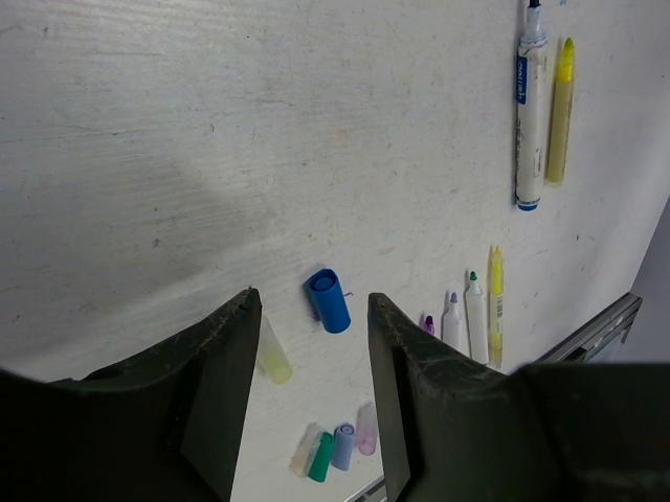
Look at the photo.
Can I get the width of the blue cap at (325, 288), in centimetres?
1.5 centimetres.

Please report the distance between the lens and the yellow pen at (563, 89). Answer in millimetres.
268 millimetres.

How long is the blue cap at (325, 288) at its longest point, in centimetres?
3.4 centimetres.

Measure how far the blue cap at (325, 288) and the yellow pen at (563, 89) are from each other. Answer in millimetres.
213 millimetres.

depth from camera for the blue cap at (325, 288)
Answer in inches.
7.7 inches.

